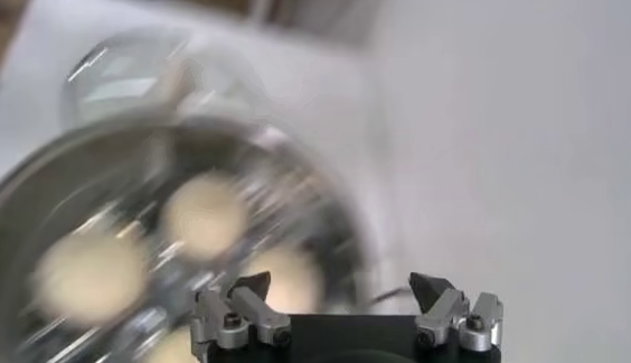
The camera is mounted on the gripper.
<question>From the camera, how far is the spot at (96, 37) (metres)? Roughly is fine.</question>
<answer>around 0.60 metres</answer>
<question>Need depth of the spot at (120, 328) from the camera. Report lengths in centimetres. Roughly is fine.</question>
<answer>around 30 centimetres</answer>
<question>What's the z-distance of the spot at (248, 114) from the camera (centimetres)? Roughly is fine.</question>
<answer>around 63 centimetres</answer>
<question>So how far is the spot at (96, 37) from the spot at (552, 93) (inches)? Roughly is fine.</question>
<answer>around 26 inches</answer>
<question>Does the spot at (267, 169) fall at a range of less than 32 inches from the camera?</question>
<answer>yes</answer>
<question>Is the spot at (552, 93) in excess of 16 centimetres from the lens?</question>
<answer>yes</answer>
